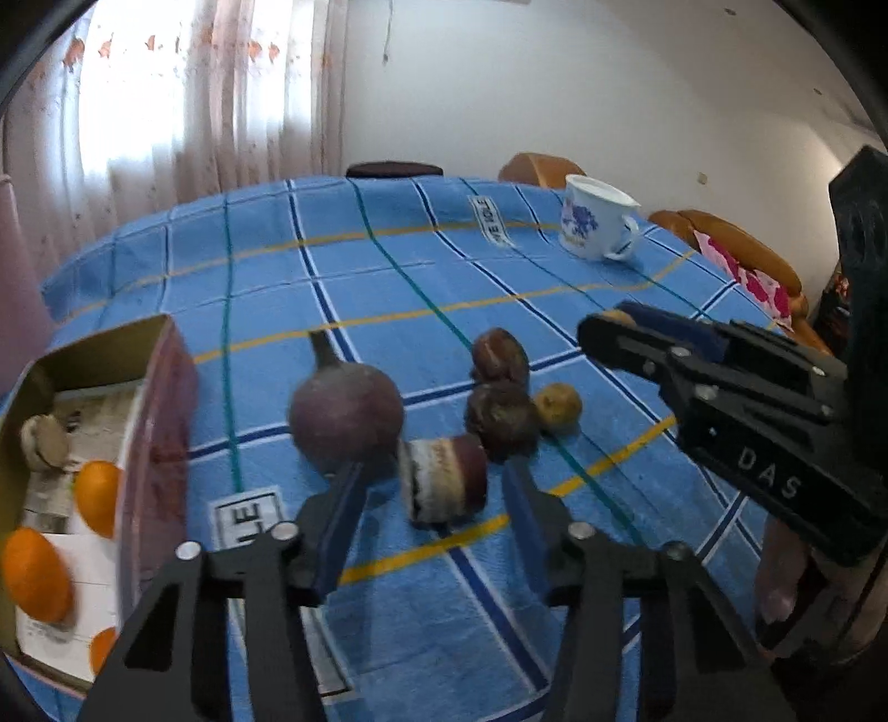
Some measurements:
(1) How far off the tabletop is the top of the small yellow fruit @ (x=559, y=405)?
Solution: 20 millimetres
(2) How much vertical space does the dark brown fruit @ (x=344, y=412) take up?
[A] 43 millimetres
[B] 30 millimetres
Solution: A
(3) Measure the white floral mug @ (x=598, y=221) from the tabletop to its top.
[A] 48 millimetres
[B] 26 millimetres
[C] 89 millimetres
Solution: C
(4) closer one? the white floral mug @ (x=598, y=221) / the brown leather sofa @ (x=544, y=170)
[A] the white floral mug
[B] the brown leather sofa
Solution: A
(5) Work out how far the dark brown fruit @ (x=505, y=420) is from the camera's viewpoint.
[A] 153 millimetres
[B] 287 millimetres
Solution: A
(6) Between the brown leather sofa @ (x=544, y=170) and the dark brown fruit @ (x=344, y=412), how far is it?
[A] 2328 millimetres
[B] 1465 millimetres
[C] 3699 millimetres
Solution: B
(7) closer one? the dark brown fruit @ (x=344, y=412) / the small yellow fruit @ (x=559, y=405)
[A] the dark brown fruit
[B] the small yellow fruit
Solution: A
